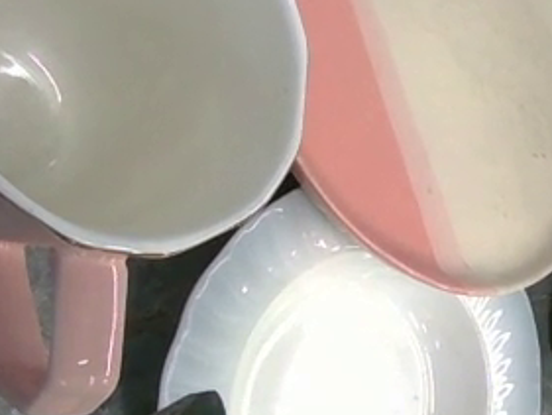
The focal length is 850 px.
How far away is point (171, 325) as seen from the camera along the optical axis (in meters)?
0.310

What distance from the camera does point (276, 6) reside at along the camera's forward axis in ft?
0.686

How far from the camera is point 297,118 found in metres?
0.206

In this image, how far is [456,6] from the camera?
0.355m

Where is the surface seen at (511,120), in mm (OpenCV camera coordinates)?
(103, -39, 365)

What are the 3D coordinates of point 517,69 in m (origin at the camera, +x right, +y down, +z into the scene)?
(0.107, -0.062, 0.373)

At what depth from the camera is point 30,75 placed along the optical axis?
0.279 m

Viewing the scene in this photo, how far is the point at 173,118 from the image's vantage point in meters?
0.241

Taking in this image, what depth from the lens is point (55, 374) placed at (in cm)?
19.1

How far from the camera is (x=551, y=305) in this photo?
1.398ft

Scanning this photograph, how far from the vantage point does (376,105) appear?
31.5 cm

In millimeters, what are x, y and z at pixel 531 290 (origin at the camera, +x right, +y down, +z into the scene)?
(130, 41, 419)

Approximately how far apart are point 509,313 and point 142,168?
183 mm

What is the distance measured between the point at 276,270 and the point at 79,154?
70mm

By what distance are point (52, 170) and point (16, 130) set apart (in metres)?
0.014

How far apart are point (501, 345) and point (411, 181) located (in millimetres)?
92
